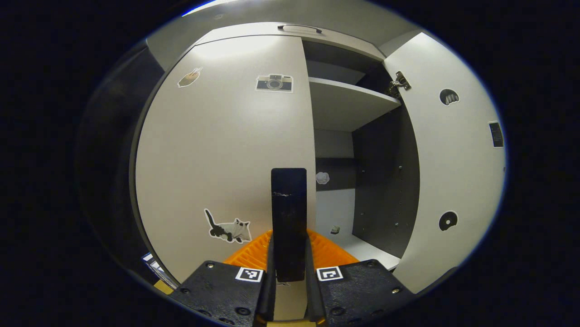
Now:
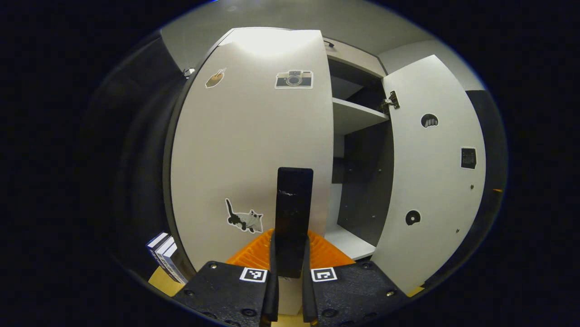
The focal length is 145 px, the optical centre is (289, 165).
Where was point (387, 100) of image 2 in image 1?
[394, 82]
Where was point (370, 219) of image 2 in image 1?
[393, 227]
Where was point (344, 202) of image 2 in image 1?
[360, 210]
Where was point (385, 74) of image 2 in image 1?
[384, 57]
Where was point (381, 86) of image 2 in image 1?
[384, 69]
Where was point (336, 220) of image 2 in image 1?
[351, 230]
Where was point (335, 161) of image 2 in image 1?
[344, 163]
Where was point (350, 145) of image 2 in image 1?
[359, 142]
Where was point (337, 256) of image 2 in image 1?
on the gripper
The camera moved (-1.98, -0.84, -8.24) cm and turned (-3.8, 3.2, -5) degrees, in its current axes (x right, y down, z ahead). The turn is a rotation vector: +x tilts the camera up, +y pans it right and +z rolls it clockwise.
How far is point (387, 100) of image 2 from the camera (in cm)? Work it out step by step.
Match in image 1: (394, 82)
Lens distortion: too large to triangulate
Estimated depth ≈ 29.6 cm
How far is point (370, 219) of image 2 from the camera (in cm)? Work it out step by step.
Match in image 1: (393, 227)
Lens distortion: too large to triangulate
Estimated depth ≈ 38.5 cm
